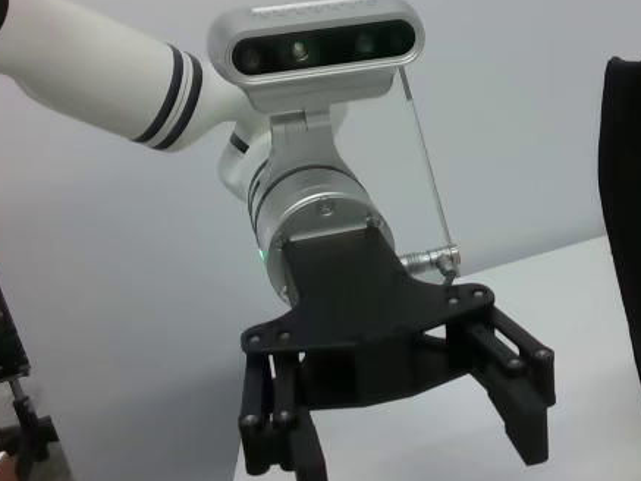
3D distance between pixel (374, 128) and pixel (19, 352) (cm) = 194.9
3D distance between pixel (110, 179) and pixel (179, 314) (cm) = 13.6
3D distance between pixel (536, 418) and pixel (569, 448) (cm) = 17.5
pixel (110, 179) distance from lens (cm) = 79.8
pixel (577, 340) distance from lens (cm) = 59.3
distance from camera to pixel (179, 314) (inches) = 32.5
